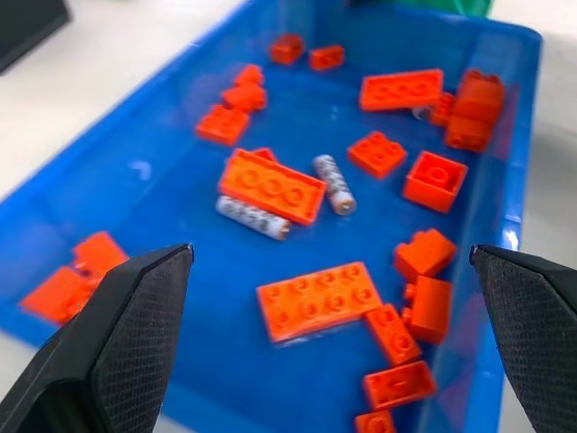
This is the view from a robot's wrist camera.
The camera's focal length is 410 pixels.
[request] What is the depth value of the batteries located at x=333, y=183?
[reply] 0.269 meters.
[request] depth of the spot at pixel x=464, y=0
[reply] 0.427 meters.
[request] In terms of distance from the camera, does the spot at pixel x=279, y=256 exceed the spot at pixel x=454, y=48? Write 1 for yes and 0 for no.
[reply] 0
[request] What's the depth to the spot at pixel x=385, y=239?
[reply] 0.256 meters.
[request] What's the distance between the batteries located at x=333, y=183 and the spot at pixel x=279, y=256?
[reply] 0.061 meters.
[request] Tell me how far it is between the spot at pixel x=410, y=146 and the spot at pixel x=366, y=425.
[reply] 0.205 meters.
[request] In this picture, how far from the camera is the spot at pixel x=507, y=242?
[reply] 0.186 meters.
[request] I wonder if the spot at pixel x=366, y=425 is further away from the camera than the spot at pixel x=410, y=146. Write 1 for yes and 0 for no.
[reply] 0
